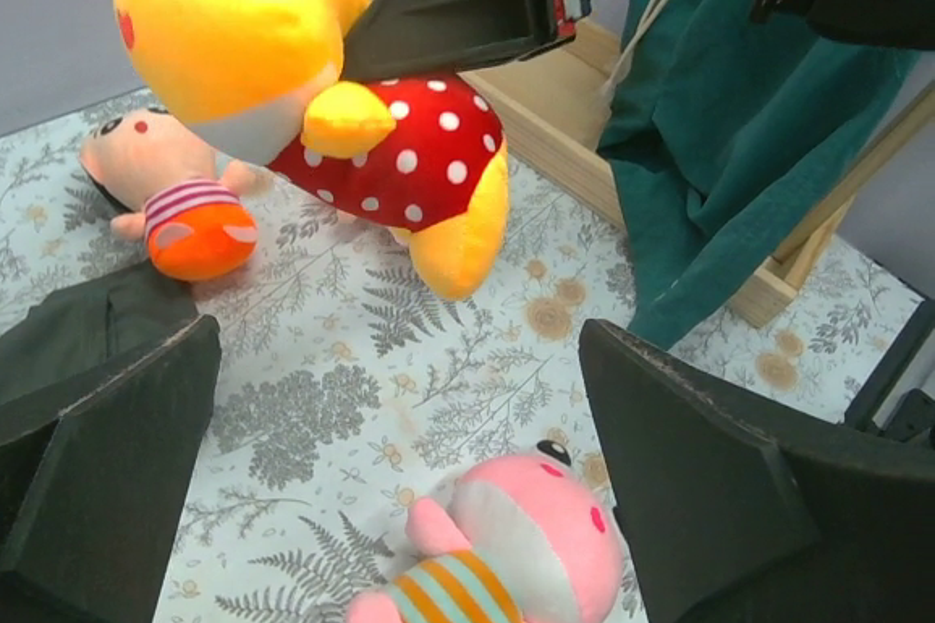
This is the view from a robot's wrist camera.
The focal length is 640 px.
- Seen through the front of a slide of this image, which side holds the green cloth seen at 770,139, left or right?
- Right.
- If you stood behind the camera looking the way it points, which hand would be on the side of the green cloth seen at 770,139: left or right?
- Right.
